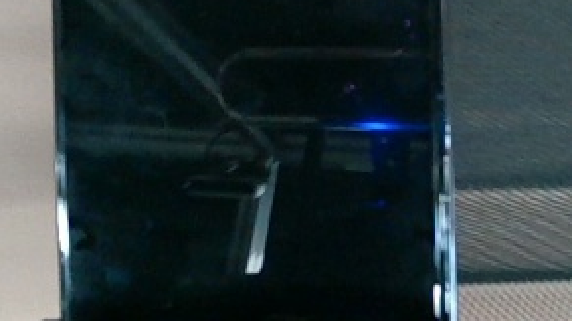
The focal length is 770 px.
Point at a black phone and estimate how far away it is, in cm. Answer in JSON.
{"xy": [260, 248], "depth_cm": 12.7}
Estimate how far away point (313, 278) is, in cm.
12.6
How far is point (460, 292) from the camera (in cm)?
27.2
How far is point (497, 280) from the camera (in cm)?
27.9
